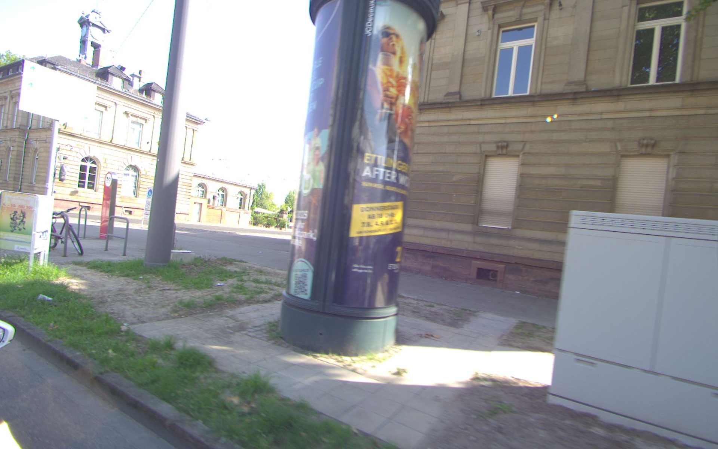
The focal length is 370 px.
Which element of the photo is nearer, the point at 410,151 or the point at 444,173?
the point at 410,151

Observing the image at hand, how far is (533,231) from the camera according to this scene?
34.4 ft

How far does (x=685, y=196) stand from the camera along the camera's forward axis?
882cm

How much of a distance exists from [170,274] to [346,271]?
14.4ft

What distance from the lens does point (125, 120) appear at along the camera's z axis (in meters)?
32.9

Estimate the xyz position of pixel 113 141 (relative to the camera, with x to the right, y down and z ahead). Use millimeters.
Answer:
(-21492, -7805, 32041)

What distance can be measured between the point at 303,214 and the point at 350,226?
25.0 inches

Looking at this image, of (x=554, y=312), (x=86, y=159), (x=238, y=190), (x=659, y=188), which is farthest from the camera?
(x=238, y=190)

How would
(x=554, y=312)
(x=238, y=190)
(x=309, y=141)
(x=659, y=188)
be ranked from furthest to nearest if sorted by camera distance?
(x=238, y=190), (x=659, y=188), (x=554, y=312), (x=309, y=141)

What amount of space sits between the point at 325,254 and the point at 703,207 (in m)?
9.58

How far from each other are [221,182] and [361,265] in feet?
158

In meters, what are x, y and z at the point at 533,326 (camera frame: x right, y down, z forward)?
(2.95, 1.51, 6.28)

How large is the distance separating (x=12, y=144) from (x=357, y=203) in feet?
133

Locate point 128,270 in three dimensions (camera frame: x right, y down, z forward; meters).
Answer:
(-4.40, 0.65, 7.00)

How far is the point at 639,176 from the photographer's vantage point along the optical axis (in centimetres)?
957

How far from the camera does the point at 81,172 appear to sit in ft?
100

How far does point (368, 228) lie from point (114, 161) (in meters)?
36.0

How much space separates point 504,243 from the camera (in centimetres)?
1083

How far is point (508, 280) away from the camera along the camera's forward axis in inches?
420

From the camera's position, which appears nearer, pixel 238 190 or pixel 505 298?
pixel 505 298

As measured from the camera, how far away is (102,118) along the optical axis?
31268 mm

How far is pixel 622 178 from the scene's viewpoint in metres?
9.72

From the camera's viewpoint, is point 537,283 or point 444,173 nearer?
point 537,283
